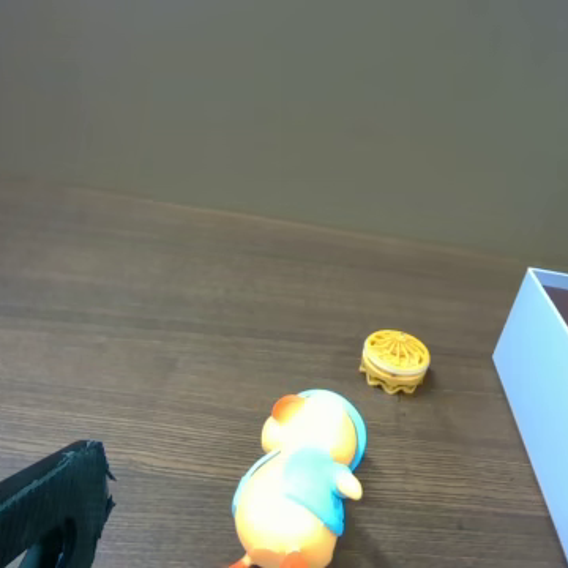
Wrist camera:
(1) If the centre marker had to be moved to sit on the yellow spoked wheel toy, should the marker go left or right?
Solution: Right
(2) Should the camera pan right to bring the yellow spoked wheel toy to the centre of the shot?
Solution: Yes
